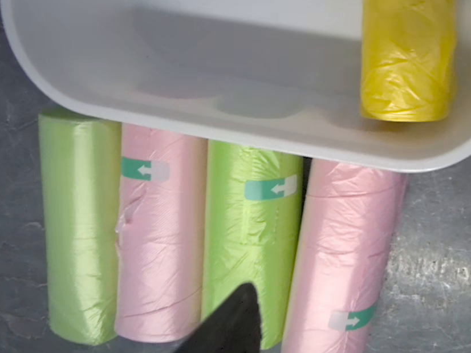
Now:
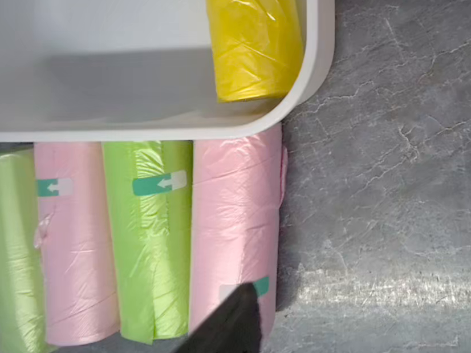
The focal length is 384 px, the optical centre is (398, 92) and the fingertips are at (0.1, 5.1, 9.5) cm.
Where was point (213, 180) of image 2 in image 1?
[340, 199]
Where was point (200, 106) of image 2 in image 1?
[320, 104]
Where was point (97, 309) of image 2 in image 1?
[177, 308]
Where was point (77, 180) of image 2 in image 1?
[174, 167]
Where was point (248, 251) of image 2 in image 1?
[366, 279]
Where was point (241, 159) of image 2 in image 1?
[375, 181]
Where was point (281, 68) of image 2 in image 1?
[445, 93]
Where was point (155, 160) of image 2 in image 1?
[272, 163]
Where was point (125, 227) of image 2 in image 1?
[226, 229]
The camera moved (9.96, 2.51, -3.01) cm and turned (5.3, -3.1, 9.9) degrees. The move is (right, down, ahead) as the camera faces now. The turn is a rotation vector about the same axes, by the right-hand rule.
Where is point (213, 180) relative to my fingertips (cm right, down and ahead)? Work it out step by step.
Same point in image 1: (340, 199)
Lens distortion: small
Without the rotation = (340, 199) rotated by (-5.3, 3.1, -9.9) degrees = (382, 244)
Disparity in x = 382 − 213 = 169 px
Pixels from centre = 382 − 398 = -16 px
Depth = (focal length × move right − pixels from centre × move ahead) ÷ disparity = (384 × 9.96 − (-16) × (-3.01)) ÷ 169 = (3824.64 − 48.16) ÷ 169 = 3776.48 ÷ 169 = 22.3 cm
Right of the camera ≈ -10.8 cm
Down from the camera ≈ 4.8 cm
From the fingertips = (right, down, depth) − fingertips = (-10.8, 4.8, 22.3) − (0.1, 5.1, 9.5) = (-10.9, -0.3, 12.8) cm
Between the fingers? no
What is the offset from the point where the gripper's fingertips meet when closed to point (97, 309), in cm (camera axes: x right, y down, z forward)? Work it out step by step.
Same point in image 1: (177, 308)
Lens distortion: small
Without the rotation = (177, 308) rotated by (-5.3, 3.1, -9.9) degrees = (235, 386)
Disparity in x = 235 − 97 = 138 px
Pixels from centre = 235 − 398 = -163 px
Depth = (focal length × move right − pixels from centre × move ahead) ÷ disparity = (384 × 9.96 − (-163) × (-3.01)) ÷ 138 = (3824.64 − 490.63) ÷ 138 = 3334.01 ÷ 138 = 24.2 cm
Right of the camera ≈ -19.1 cm
Down from the camera ≈ 12.9 cm
From the fingertips = (right, down, depth) − fingertips = (-19.1, 12.9, 24.2) − (0.1, 5.1, 9.5) = (-19.2, 7.8, 14.7) cm
Between the fingers? no
